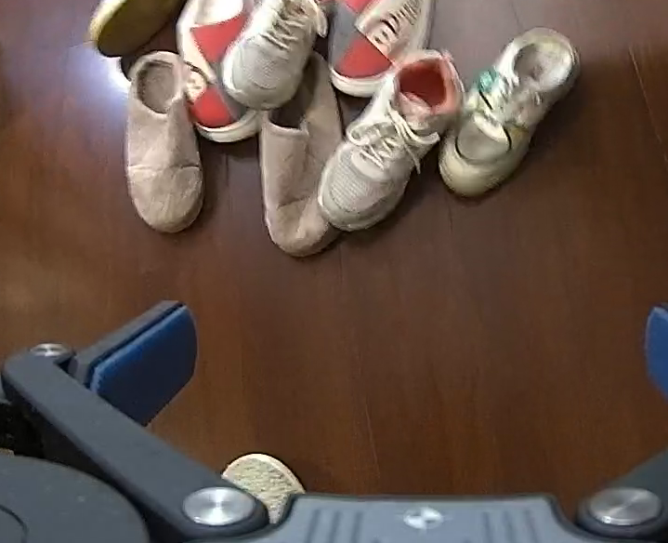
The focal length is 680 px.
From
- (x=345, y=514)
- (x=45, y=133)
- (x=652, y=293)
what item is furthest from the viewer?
(x=45, y=133)

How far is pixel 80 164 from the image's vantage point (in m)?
1.011

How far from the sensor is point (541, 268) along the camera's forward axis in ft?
2.723

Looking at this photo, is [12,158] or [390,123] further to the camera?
[12,158]

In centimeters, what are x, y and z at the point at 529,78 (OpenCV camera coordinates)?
(24.3, -23.8, 82.1)

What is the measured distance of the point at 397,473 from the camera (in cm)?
82.6

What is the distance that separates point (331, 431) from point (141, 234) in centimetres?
37.7

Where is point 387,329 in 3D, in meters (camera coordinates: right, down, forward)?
(0.065, 0.072, 0.860)

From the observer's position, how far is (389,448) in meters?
0.833

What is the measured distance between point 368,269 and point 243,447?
11.06 inches

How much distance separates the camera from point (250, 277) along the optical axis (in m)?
0.912

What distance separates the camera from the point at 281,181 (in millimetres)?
860

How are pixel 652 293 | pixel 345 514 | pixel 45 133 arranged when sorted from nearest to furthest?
pixel 345 514
pixel 652 293
pixel 45 133

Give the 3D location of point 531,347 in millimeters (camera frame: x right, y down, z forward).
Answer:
(235, 96, 816)

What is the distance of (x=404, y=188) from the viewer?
0.860 meters

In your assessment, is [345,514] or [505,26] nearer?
[345,514]

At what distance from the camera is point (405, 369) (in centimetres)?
84.6

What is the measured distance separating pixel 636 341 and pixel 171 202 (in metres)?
0.616

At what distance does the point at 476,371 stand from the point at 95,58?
75.4 centimetres

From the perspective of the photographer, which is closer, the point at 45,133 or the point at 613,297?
the point at 613,297

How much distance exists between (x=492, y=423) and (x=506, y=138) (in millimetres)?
344

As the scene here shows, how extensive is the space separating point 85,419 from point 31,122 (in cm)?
110.8

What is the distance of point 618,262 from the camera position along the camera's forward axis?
0.808 m
